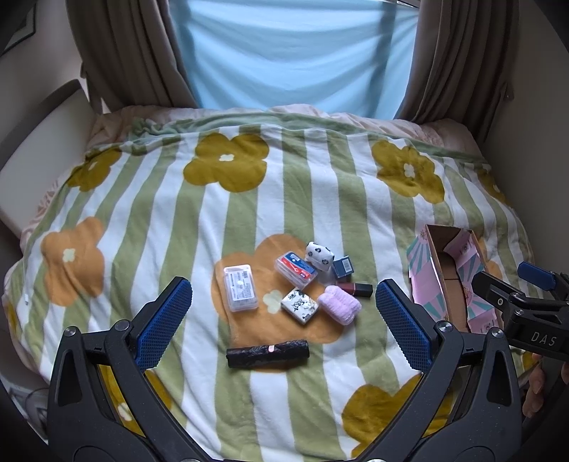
Is the distance from the camera to pixel (134,164) greater than the distance to pixel (119,292)?

Yes.

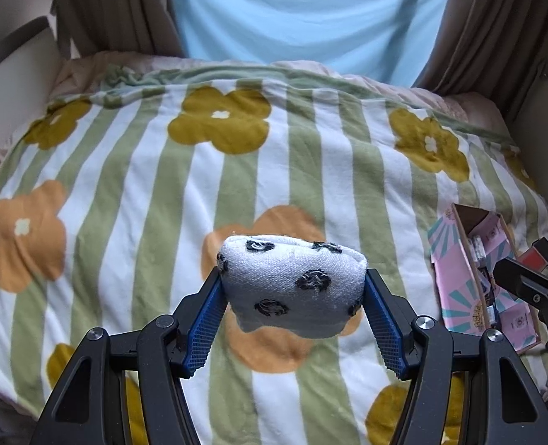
Is the distance from the camera to pixel (153,234) greater than the distance to pixel (460,152)?

No.

